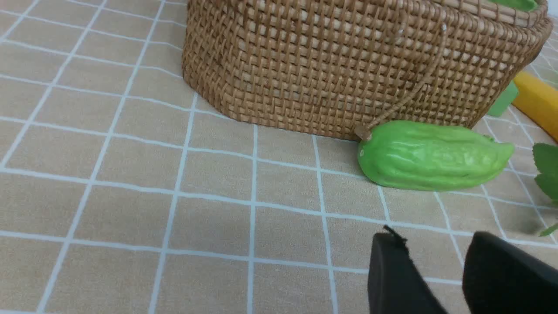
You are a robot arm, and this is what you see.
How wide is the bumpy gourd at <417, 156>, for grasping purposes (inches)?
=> Around 1.8in, I'd say.
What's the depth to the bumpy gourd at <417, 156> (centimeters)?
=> That's 26.5cm.
